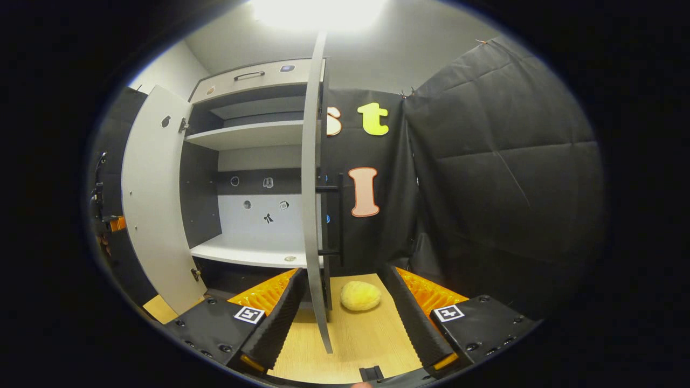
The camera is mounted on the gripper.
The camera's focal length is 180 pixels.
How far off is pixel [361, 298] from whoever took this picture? Approx. 22.1 inches
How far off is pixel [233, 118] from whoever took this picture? Approx. 21.9 inches
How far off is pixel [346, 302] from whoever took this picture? Approx. 22.3 inches
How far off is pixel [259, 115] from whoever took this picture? Approx. 23.3 inches
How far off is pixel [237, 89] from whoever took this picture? Approx. 13.5 inches
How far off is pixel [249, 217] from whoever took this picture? Approx. 25.6 inches
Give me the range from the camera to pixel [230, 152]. Approx. 23.4 inches
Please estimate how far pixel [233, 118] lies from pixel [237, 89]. Approx. 10.6 inches
